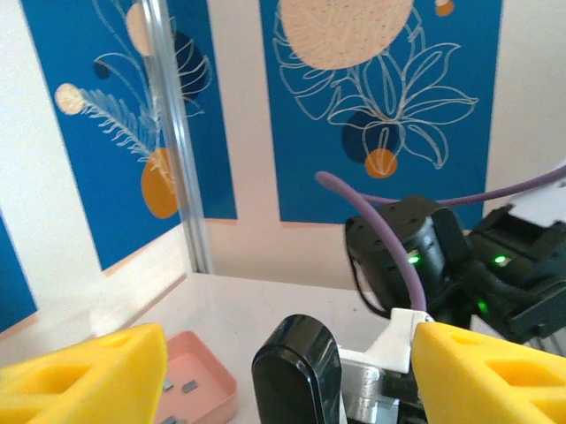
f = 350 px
Does pixel (59, 251) sit beyond the 100 cm mark from the camera? Write 1 for yes and 0 for no. -> 0
Does pixel (207, 338) sit beyond the 50 cm mark from the camera? Write 1 for yes and 0 for no. -> 1
Does pixel (298, 230) sit beyond the 30 cm mark from the camera? Write 1 for yes and 0 for no. -> 1
Does pixel (300, 166) sit beyond the 200 cm mark from the camera? Write 1 for yes and 0 for no. -> 0
